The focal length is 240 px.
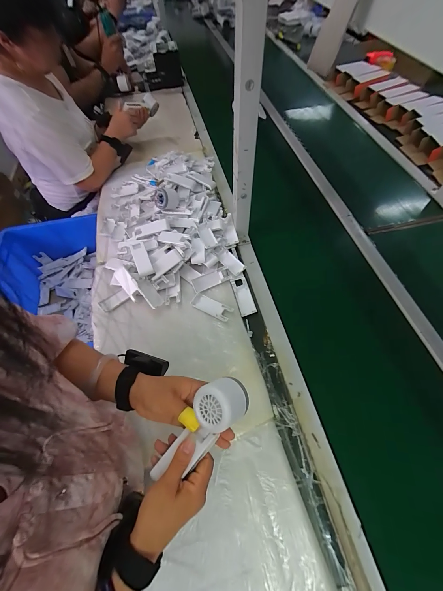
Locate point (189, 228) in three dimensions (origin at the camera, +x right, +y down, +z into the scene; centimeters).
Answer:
(-9.0, -18.8, 69.1)

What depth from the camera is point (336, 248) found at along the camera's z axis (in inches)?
30.76

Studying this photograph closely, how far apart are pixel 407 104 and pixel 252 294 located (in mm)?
1203

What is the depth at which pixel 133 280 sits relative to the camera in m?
0.637

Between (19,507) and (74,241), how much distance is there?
962 millimetres

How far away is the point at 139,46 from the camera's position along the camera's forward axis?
1388 millimetres

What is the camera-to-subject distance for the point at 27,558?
19.2 cm

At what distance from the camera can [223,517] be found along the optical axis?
420 millimetres

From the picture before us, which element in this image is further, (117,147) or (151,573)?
(117,147)

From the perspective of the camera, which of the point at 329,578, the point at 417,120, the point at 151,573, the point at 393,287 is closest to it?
the point at 151,573

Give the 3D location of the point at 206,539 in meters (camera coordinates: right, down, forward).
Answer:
(-0.025, 0.406, 0.408)

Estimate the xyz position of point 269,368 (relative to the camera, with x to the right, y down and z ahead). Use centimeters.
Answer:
(10.6, 16.2, 54.5)

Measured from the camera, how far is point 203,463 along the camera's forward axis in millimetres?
324

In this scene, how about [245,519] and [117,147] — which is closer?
[245,519]

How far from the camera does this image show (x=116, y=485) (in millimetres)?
298

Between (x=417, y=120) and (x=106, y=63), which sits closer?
(x=417, y=120)

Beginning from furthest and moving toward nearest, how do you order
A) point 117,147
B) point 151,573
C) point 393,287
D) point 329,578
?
1. point 117,147
2. point 393,287
3. point 329,578
4. point 151,573

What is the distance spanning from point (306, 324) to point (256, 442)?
420mm

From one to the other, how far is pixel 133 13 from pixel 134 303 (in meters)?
2.522

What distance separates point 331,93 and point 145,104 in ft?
3.049

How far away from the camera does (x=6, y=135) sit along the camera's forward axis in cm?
84.6

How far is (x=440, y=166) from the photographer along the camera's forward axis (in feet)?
2.868

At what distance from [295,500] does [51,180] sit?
1.237 m
